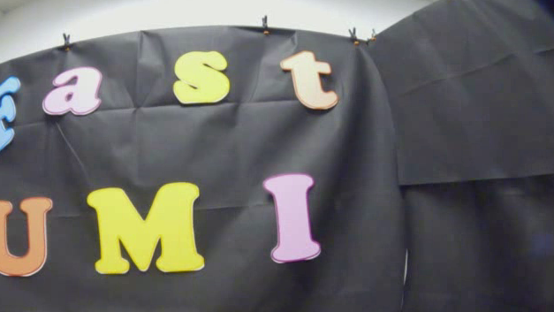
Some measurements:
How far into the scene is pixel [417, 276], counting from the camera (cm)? 84.1cm.
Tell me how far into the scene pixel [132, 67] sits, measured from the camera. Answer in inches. 35.0in.
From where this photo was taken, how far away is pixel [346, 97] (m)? 1.050m.
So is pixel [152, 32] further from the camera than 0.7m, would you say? Yes.
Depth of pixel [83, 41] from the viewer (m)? 0.875m.
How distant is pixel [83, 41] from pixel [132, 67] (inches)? 12.1in.
